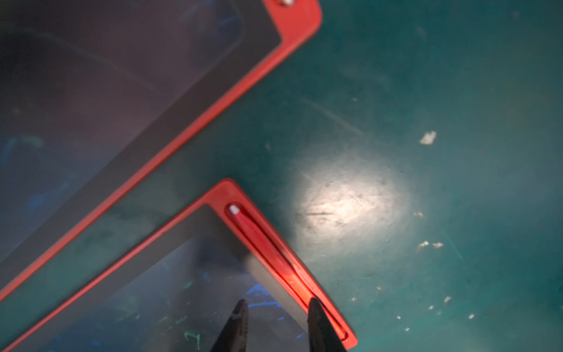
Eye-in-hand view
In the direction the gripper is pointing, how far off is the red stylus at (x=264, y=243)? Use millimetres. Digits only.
18
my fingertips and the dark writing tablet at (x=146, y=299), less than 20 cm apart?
Yes
